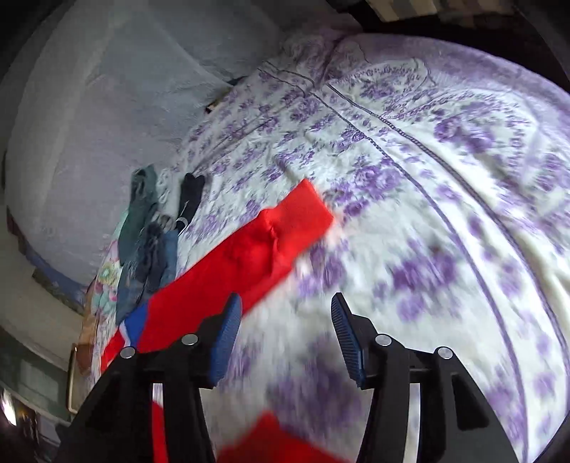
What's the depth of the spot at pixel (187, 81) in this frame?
48.7cm
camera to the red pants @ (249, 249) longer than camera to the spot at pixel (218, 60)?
no
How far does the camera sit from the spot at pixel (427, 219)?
12.4cm
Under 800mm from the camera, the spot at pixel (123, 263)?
yes
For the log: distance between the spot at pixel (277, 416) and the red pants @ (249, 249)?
15.5cm
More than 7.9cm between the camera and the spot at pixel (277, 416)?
yes
